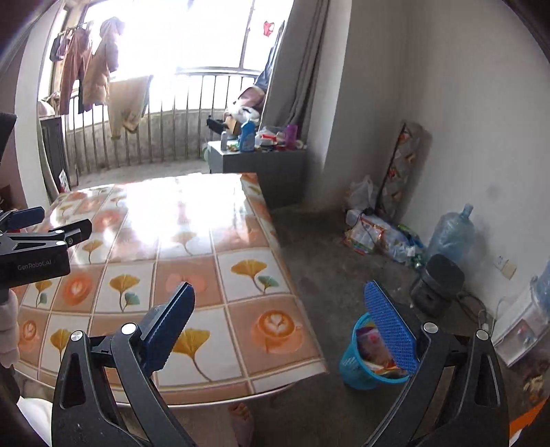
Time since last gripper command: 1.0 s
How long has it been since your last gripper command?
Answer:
1.0 s
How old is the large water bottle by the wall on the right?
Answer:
I can't tell the bottle's age from what I see.
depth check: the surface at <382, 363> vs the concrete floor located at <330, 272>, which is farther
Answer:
The concrete floor located at <330, 272>
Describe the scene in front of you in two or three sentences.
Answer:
I see a room with a bed or low platform covered in a floral, checked cloth, with a bright window and railing behind it where clothes are hanging. On the right, a bare grey floor holds a tub, a large water bottle and some plastic bags near a pale wall. My two gripper fingers are at the bottom of the view, and part of another black device shows at the left edge.
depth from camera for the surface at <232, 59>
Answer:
1.83 meters
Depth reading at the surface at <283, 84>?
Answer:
1.28 meters
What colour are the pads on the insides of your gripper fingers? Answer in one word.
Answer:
Blue
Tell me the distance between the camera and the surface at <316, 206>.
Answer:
1.52 meters
